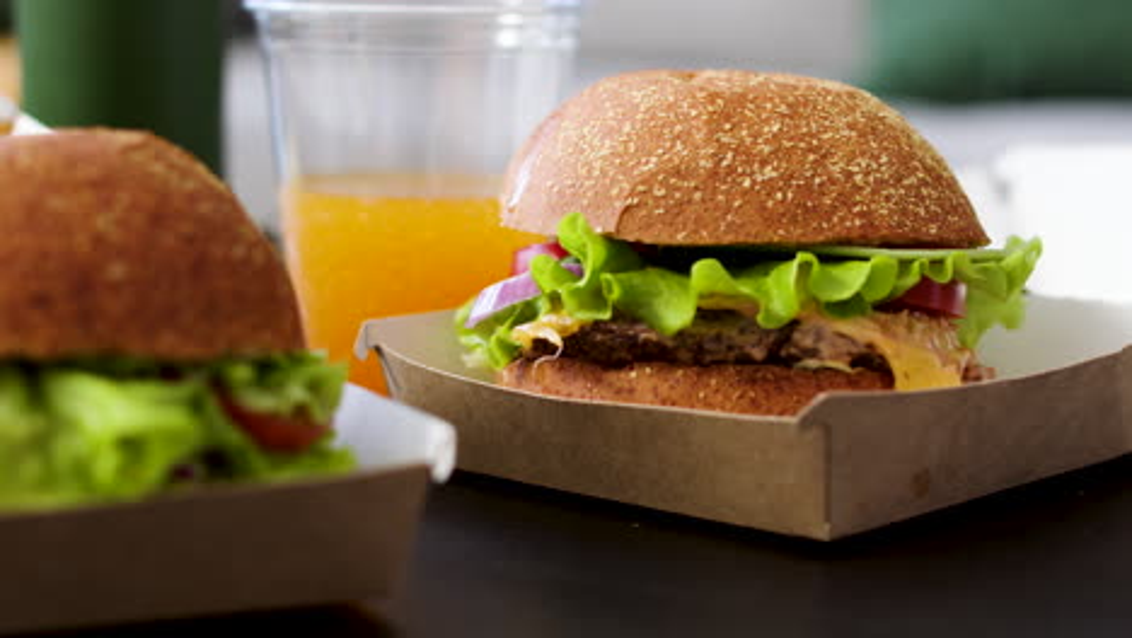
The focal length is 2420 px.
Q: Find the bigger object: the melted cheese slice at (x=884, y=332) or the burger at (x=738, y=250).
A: the burger
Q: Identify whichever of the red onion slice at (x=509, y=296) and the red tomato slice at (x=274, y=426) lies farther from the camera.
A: the red onion slice
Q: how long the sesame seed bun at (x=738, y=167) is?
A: 4.1 inches
